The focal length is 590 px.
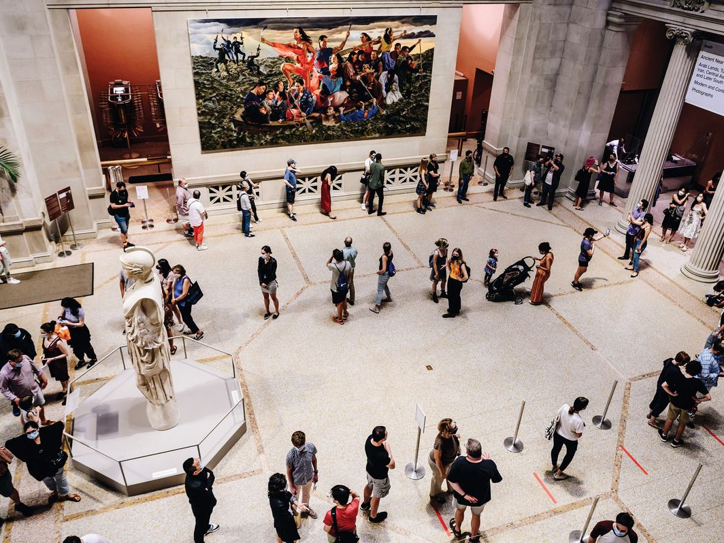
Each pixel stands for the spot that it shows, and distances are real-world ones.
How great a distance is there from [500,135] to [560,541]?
1134 centimetres

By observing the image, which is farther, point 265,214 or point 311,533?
point 265,214

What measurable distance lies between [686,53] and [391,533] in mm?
11347

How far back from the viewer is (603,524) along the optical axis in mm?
6290

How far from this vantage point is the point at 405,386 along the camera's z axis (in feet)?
31.0

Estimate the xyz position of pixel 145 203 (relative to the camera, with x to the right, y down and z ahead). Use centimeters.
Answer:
(-555, -176, 1507)

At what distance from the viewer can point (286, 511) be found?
6.00 m

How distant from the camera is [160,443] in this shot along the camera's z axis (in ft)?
25.9

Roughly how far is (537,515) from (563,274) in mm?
6402

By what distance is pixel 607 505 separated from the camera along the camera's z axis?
7744mm

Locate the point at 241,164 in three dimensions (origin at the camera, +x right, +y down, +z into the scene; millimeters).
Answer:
(-2856, -2534, 13915)

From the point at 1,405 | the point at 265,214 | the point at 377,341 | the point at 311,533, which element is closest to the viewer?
the point at 311,533

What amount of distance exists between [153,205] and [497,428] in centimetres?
1030

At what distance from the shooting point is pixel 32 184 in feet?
38.2

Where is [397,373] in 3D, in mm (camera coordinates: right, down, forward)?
(573, 1668, 9709)

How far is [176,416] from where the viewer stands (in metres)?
8.15

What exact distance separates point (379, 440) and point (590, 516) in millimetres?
2627

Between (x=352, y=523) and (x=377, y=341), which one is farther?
(x=377, y=341)

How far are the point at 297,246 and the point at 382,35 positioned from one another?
527 centimetres

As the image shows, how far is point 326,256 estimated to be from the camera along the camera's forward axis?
42.5 feet

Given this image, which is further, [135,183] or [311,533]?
[135,183]

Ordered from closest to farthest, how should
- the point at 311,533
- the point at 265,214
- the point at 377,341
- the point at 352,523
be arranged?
the point at 352,523 → the point at 311,533 → the point at 377,341 → the point at 265,214

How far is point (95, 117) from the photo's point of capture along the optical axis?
17255 mm
